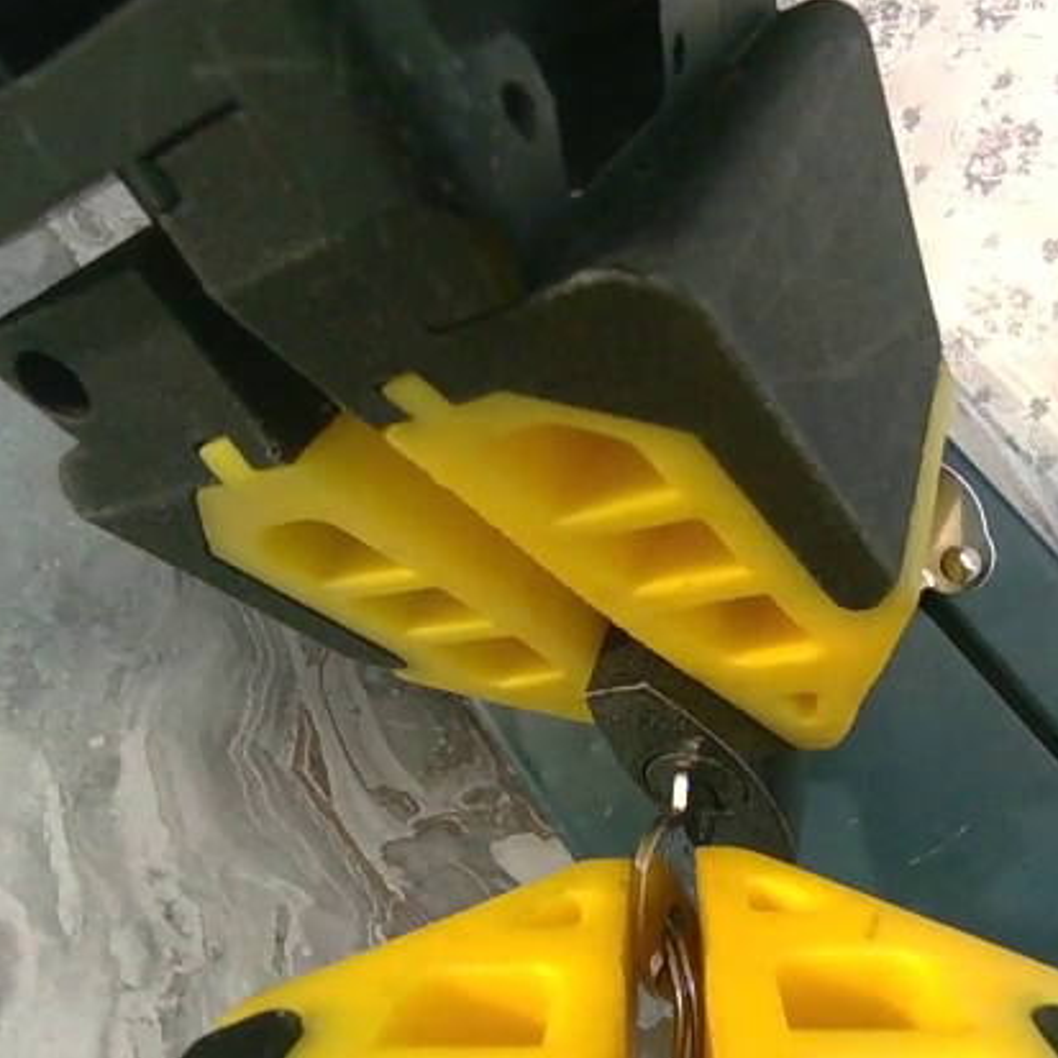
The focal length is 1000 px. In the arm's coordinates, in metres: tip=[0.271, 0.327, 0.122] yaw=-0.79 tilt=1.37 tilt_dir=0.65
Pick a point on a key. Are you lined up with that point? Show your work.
Key: at (716, 741)
Spot straight below the gripper: (668, 905)
Gap right in the image ≈ 0.000 m
Gap up in the image ≈ 0.011 m
Image right, in the arm's axes = (cos(yaw), sin(yaw)) = (cos(-0.79), sin(-0.79)) = (0.704, -0.710)
Image up, in the arm's axes = (-sin(yaw), cos(yaw)) = (0.710, 0.704)
Move = gap right × image right + gap up × image up = 0.000 × (0.704, -0.710) + 0.011 × (0.710, 0.704) = (0.008, 0.008) m
Target = tip + move = (0.271, 0.327) + (0.008, 0.008) = (0.279, 0.335) m
Distance to move = √(0.008² + 0.008²) = 0.011 m
Lined up (within 0.02 m)? 0.011 < 0.02, so yes
